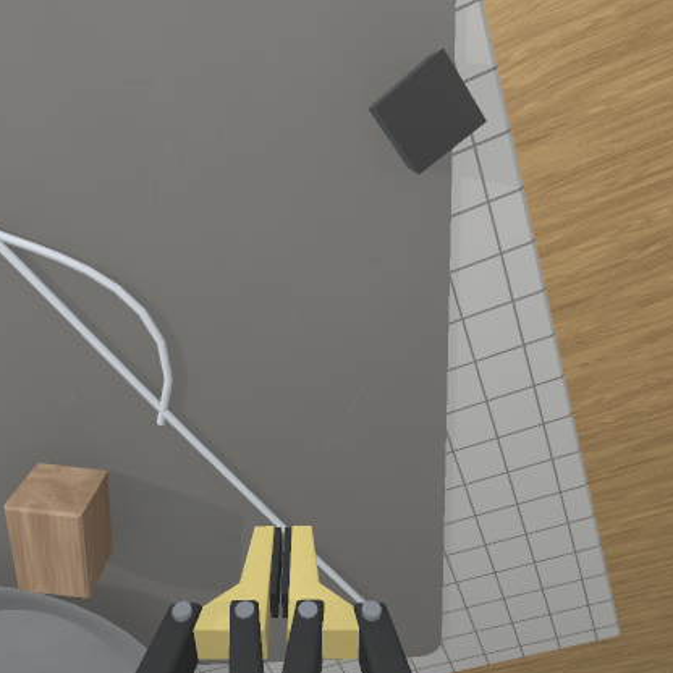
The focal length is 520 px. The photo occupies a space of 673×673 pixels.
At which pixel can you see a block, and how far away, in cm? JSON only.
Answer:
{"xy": [427, 112], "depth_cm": 17.6}

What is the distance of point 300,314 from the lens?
22.8cm

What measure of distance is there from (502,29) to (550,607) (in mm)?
803

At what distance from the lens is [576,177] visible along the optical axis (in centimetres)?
90.1

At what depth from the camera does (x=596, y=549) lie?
28.5 cm

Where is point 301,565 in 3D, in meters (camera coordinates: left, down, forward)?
(0.009, 0.061, 0.136)

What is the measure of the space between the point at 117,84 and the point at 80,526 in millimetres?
185

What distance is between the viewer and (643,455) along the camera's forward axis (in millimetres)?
1115

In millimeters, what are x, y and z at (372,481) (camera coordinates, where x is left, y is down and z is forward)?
(-18, 74, 262)

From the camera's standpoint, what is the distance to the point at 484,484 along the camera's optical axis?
26.7cm

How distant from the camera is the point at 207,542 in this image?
27.6 cm

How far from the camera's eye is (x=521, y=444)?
0.258 metres

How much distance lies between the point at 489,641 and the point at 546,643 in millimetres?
34

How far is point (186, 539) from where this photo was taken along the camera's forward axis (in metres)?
0.275
